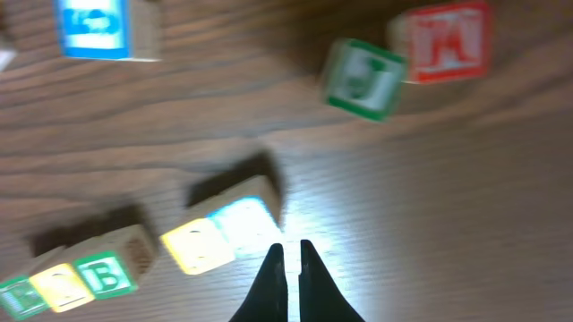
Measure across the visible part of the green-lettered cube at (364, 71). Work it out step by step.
True size: about 2.9 cm
Edge pixels: (350, 111), (374, 46)
Size in the image = sqrt((374 - 350)^2 + (111 - 46)^2) = 69 px
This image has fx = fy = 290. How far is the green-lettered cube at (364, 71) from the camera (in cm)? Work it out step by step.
Depth = focal length * true size / size in the image = 290 * 2.9 / 69 = 12.2 cm
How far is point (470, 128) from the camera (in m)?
0.160
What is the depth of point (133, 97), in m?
0.170
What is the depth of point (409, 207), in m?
0.177
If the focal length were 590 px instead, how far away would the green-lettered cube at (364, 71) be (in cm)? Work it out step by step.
Depth = focal length * true size / size in the image = 590 * 2.9 / 69 = 24.8 cm
